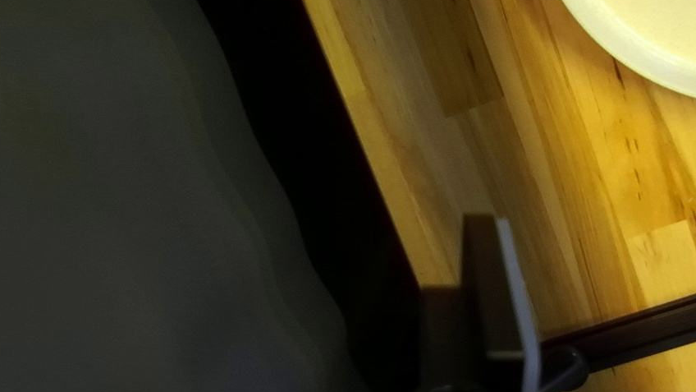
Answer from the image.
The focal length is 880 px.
please estimate depth for the spot at (400, 65) Its depth is about 48.4 cm.
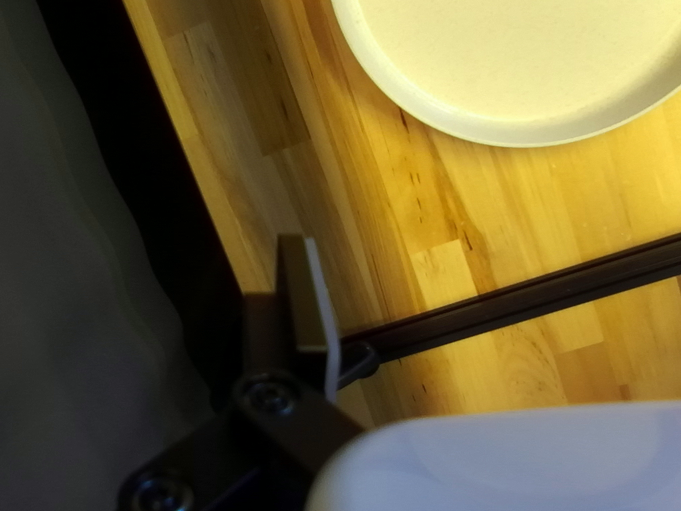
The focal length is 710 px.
please estimate depth for the spot at (471, 131) Its depth is about 47.3 cm.
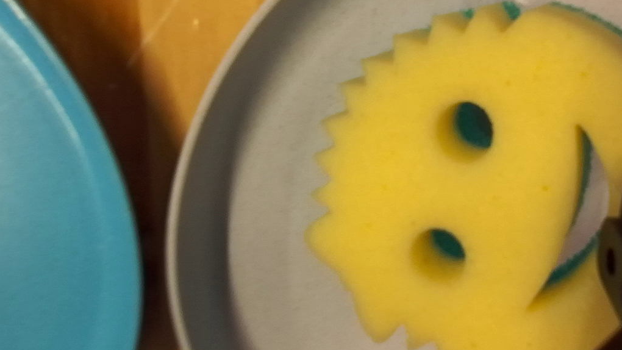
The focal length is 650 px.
please estimate depth for the spot at (214, 120) Its depth is about 19.8 cm.
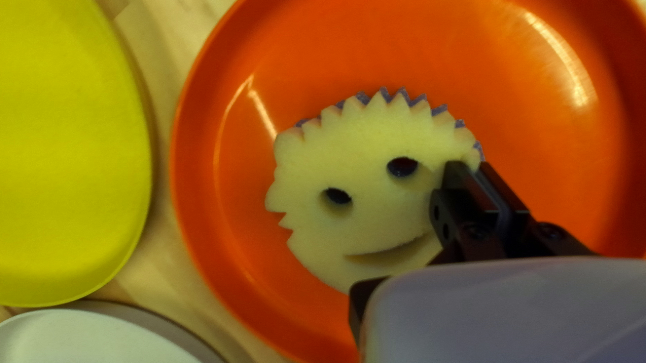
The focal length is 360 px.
please estimate depth for the spot at (139, 346) Its depth is about 28.4 cm.
